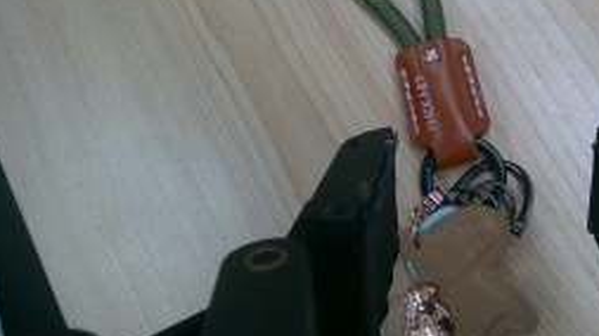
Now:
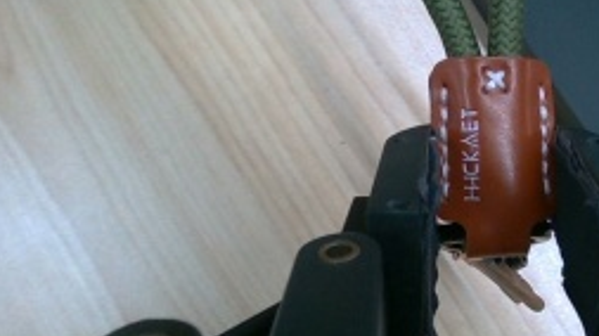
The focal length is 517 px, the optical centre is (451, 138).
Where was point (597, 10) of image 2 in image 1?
out of view
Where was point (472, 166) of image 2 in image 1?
moved
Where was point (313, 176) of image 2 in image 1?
[504, 8]
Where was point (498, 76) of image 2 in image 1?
moved
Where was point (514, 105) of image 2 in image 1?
moved
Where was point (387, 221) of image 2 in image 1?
on the gripper
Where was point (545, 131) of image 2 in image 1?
on the gripper
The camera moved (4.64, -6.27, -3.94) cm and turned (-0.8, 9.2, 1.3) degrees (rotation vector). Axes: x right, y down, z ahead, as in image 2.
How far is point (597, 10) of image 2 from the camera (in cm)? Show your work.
Same point in image 1: out of view, so can't triangulate
Estimated depth ≈ 23.5 cm
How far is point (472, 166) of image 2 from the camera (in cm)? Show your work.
Same point in image 1: it moved, so can't triangulate
Estimated depth ≈ 9.2 cm
